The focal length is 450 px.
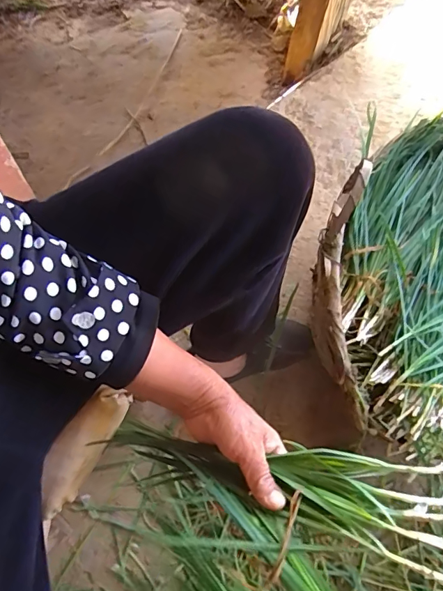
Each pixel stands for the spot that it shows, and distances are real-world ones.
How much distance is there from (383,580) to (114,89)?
54.11 inches

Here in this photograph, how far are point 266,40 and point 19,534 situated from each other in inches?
56.10

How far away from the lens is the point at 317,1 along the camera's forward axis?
99.8 cm

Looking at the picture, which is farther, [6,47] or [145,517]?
[6,47]

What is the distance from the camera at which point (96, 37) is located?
1412 mm

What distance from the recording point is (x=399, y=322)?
0.612 metres

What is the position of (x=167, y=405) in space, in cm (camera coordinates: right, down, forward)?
(-5.2, 10.5, 42.3)

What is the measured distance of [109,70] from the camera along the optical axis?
137.2cm

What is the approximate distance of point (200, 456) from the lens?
0.444 metres

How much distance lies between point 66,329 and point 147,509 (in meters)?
0.455

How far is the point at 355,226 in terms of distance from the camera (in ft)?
2.144

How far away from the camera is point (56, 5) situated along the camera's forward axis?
4.945 ft

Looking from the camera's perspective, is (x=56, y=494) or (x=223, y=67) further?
(x=223, y=67)

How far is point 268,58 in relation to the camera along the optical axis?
132.0 centimetres

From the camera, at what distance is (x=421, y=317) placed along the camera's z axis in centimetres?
59.8

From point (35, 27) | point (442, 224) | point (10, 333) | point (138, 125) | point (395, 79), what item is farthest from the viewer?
point (35, 27)

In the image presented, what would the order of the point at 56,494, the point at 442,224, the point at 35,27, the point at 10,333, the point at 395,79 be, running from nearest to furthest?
the point at 10,333, the point at 56,494, the point at 442,224, the point at 395,79, the point at 35,27

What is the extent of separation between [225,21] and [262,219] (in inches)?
50.74

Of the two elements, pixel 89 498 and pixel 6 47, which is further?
pixel 6 47

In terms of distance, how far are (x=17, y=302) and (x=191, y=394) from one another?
17.1 centimetres

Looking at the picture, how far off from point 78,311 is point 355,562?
24.28 inches

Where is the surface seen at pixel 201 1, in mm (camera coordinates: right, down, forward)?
(-64, -935, 1438)

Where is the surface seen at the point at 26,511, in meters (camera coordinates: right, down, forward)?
(-0.164, 0.181, 0.367)
